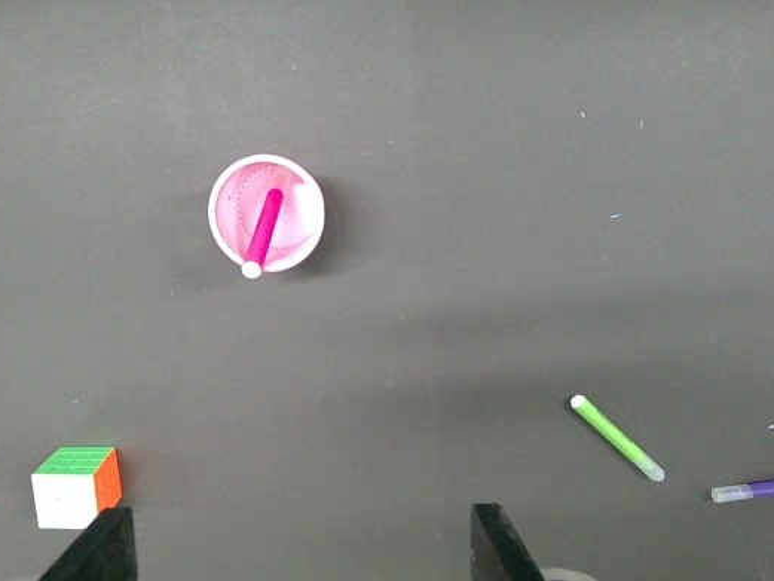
In the end effector's frame, what's the up/down move from the current aim to the pink cup @ (239, 192) in cm? Up 14.9 centimetres
From the wrist camera, does the pink cup @ (239, 192) show up left or right of the gripper? Left
Please estimate how far the pink marker @ (253, 266) lies ahead of the gripper tips along its pointing axis. Use cm. 28.6 centimetres
How far must the end effector travel sideways and vertically to aim directly at the pink marker @ (253, 266) in cm? Left 5.8 centimetres; up 8.3 centimetres
What's the forward offset of the pink cup @ (239, 192) from the fingertips along the tool axis in cm? 35.4 centimetres
